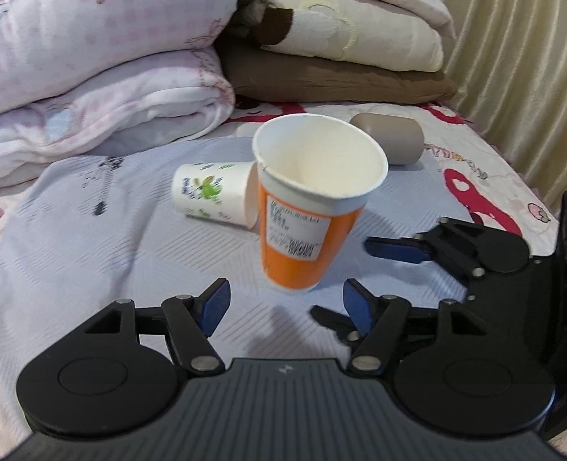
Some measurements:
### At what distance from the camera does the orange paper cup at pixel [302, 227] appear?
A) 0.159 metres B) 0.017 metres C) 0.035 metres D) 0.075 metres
A

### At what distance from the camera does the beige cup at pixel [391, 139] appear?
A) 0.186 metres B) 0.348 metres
B

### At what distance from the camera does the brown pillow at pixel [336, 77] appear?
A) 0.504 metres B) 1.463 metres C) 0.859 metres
A

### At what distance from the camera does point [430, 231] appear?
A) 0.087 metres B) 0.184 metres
B

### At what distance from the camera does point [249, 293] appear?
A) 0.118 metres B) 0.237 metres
B

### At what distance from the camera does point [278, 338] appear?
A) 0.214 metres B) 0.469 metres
A

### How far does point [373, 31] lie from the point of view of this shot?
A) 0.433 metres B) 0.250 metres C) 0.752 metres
A

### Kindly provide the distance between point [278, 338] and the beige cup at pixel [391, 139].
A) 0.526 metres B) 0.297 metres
B

